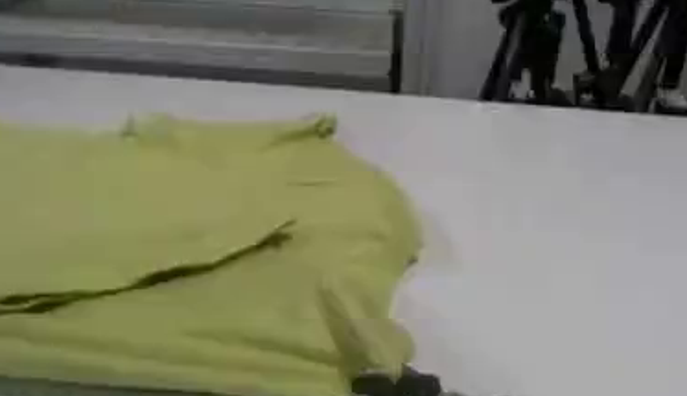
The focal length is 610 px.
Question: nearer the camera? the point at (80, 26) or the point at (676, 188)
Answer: point at (676, 188)

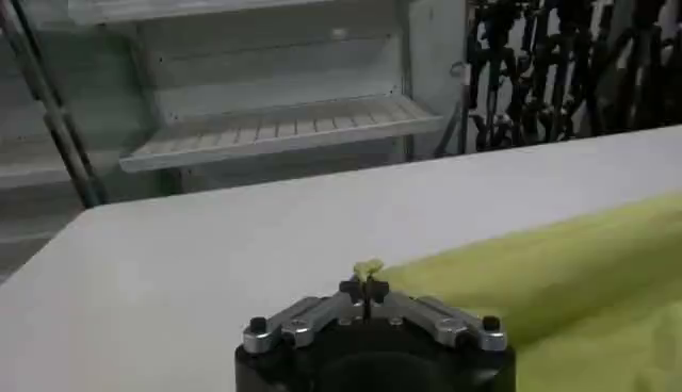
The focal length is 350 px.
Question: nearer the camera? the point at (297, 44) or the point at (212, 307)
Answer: point at (212, 307)

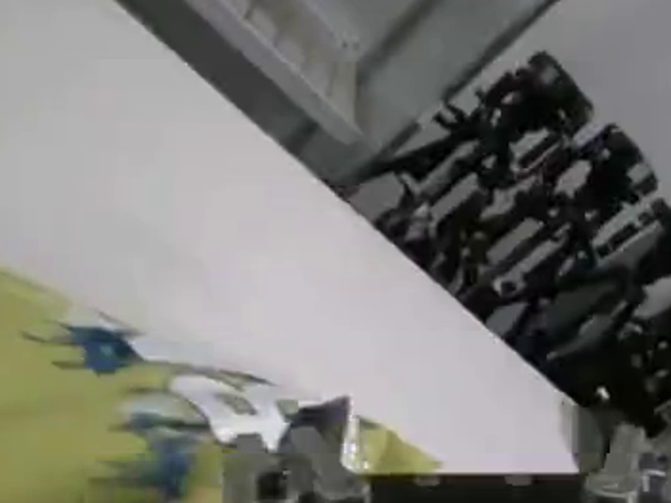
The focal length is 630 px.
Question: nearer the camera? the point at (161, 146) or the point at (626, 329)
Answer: point at (161, 146)

